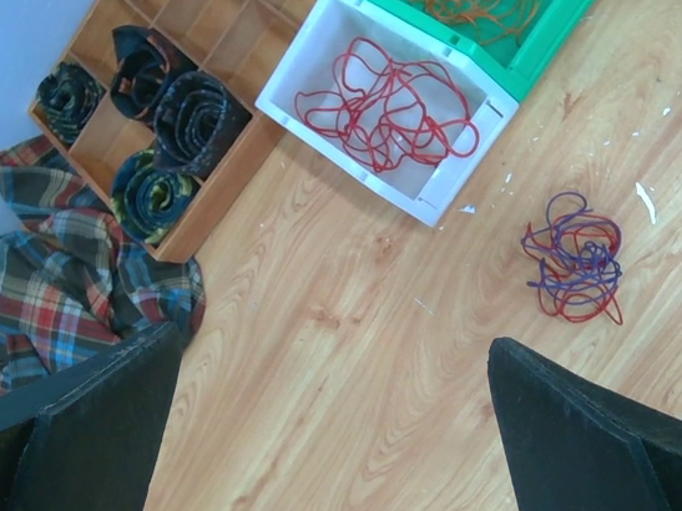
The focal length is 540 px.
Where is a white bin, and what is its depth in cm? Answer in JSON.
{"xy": [419, 187], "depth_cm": 47.8}
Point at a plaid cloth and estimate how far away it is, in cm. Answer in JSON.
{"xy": [59, 287], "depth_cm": 58.8}
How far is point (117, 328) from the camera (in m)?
0.596
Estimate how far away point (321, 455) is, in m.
0.519
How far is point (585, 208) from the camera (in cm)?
43.3
